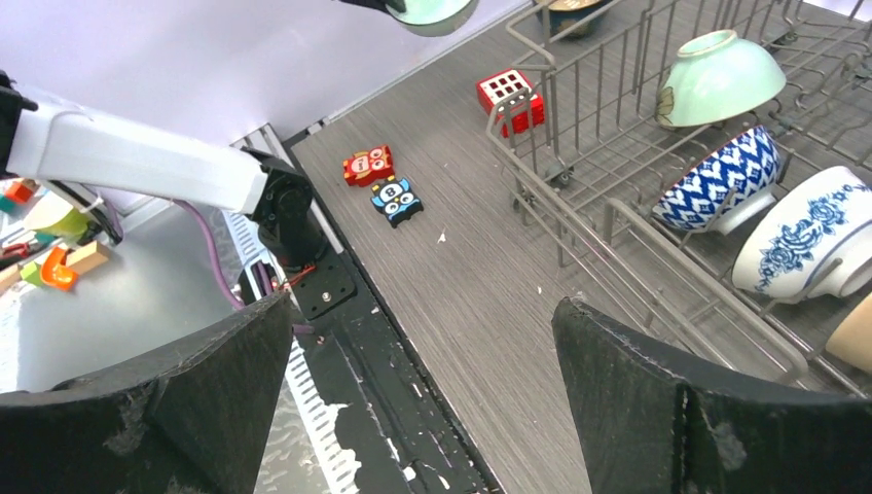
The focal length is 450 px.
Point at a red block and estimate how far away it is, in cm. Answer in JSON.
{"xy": [367, 167], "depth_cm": 62.3}
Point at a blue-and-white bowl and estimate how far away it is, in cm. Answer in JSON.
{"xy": [742, 167], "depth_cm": 36.0}
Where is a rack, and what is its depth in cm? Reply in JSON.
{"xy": [594, 164], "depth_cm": 54.5}
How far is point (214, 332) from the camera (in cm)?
10.6
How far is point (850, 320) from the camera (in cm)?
29.3
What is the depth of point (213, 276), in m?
0.611
